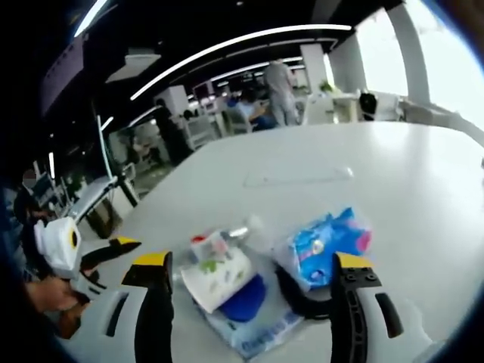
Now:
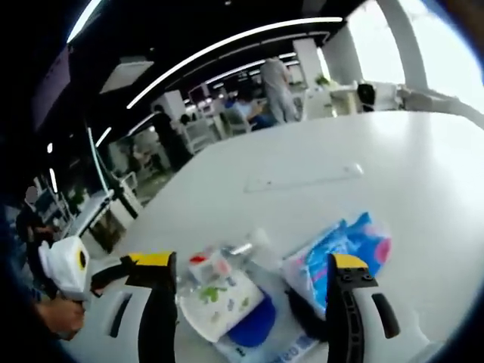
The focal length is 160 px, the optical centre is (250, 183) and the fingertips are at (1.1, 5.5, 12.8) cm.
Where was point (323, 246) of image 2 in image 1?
[310, 232]
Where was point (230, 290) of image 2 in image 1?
[227, 263]
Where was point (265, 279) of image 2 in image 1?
[258, 260]
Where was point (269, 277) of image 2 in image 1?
[261, 259]
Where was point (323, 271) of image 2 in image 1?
[308, 251]
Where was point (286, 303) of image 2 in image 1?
[276, 282]
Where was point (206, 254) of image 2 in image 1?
[205, 234]
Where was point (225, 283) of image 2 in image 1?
[223, 257]
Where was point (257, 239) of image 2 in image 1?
[253, 224]
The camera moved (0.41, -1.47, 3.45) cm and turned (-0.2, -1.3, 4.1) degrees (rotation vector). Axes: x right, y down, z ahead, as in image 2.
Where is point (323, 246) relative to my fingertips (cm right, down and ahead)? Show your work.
In image 1: (310, 232)
Lens distortion: too large to triangulate
Estimated depth ≈ 15.5 cm
Right of the camera ≈ 8.1 cm
Down from the camera ≈ 7.0 cm
Offset = (right, down, depth) - fingertips = (8.1, 7.0, 15.5) - (1.1, 5.5, 12.8) = (7.0, 1.5, 2.7) cm
Between the fingers? no
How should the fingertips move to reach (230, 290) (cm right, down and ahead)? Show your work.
In image 1: (227, 263)
Lens distortion: too large to triangulate
Estimated depth ≈ 13.5 cm
Right of the camera ≈ -2.0 cm
Down from the camera ≈ 10.9 cm
Offset = (right, down, depth) - fingertips = (-2.0, 10.9, 13.5) - (1.1, 5.5, 12.8) = (-3.1, 5.4, 0.7) cm
Between the fingers? no
